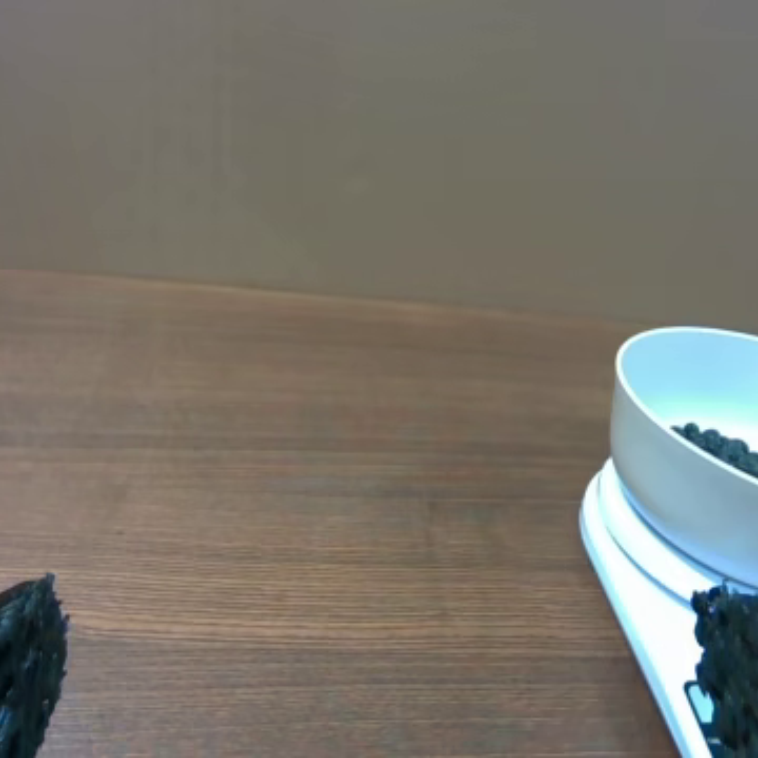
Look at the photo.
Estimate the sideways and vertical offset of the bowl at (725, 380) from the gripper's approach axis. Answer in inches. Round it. right 7 inches, down 4 inches
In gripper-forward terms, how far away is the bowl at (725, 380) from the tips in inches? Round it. 11 inches
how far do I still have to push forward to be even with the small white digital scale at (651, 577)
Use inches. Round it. 7 inches
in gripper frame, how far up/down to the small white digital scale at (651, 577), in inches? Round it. down 6 inches
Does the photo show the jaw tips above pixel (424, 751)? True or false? true
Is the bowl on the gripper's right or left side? right
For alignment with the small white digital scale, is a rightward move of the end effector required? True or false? true
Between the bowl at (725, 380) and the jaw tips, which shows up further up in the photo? the bowl at (725, 380)
